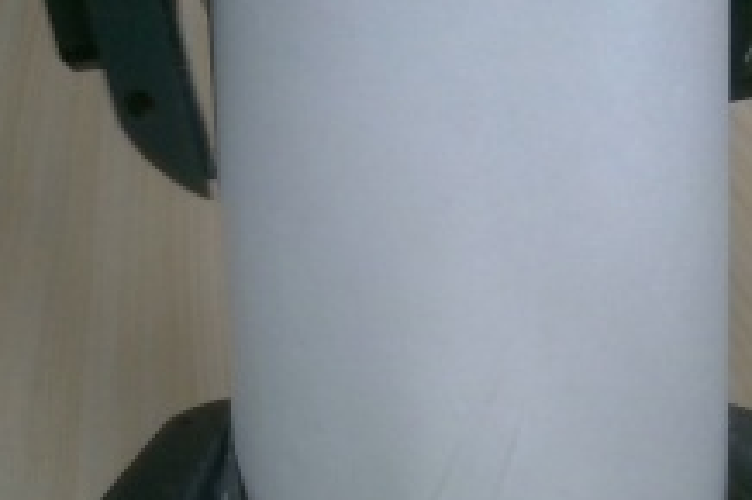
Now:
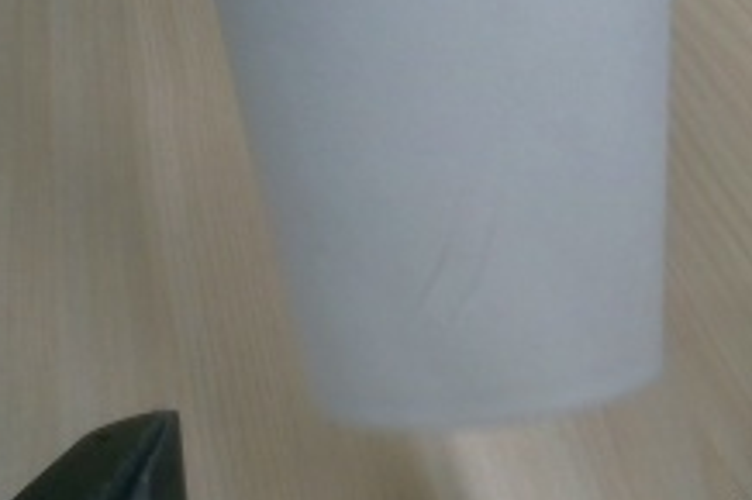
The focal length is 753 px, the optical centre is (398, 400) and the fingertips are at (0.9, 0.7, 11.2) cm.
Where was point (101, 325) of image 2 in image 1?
[125, 398]
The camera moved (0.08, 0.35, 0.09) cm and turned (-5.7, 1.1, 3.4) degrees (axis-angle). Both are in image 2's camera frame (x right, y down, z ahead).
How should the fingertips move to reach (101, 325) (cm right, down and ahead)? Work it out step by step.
Match in image 1: (125, 398)
Lens distortion: small, but the shift is too small to rely on once the turn is undone
Depth ≈ 18.9 cm
Right of the camera = (x − centre x) × depth / focal length = (101 − 398) × 18.9 / 753 = -7.5 cm
Down from the camera = (y − centre y) × depth / focal length = (325 − 400) × 18.9 / 753 = -1.9 cm
From the fingertips = (right, down, depth) − fingertips = (-7.5, -1.9, 18.9) − (0.9, 0.7, 11.2) = (-8.4, -2.6, 7.7) cm
If I closed now, would that point be between the fingertips? no
